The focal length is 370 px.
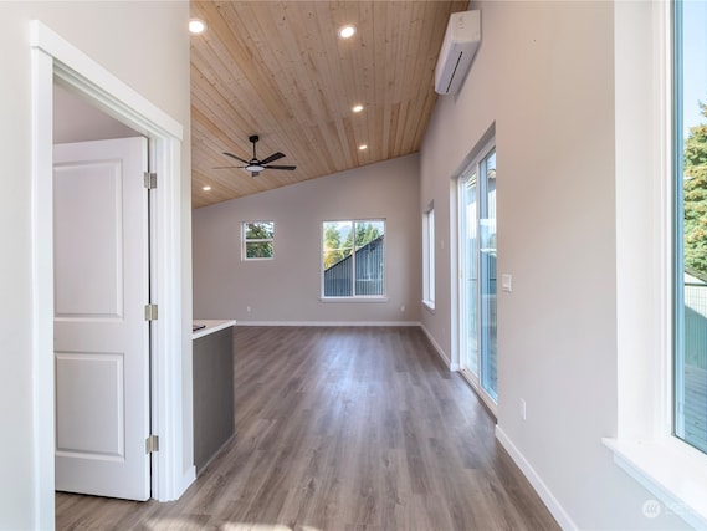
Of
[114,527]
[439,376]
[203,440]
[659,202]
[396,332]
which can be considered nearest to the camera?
[659,202]

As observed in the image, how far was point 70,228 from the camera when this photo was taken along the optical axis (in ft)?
6.33

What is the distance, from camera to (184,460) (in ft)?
6.57

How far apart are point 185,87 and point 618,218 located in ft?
7.35

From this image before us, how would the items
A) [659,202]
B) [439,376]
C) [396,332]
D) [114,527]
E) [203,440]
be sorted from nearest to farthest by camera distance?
[659,202] < [114,527] < [203,440] < [439,376] < [396,332]

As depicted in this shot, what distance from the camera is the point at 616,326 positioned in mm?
1401

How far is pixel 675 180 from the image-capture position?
1.31m

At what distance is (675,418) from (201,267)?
8338mm

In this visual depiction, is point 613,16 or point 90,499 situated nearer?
point 613,16

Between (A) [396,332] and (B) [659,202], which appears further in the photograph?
(A) [396,332]

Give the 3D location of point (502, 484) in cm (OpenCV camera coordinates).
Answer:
(83, 123, 210)

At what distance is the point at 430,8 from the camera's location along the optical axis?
3164 mm

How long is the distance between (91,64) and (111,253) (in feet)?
3.05

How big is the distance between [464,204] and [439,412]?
2.34m

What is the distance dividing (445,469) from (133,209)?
91.7 inches

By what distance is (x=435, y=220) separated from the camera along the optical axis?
5683 mm

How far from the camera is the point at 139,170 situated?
1883 mm

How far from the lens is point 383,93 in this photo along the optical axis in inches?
183

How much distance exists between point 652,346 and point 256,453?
7.34 feet

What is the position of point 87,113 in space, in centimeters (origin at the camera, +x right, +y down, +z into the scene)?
(-150, -85, 200)

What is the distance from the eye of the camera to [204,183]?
6.54 metres

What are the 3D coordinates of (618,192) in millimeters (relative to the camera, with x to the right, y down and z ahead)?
(962, -268, 1388)

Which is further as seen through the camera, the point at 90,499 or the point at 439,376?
the point at 439,376
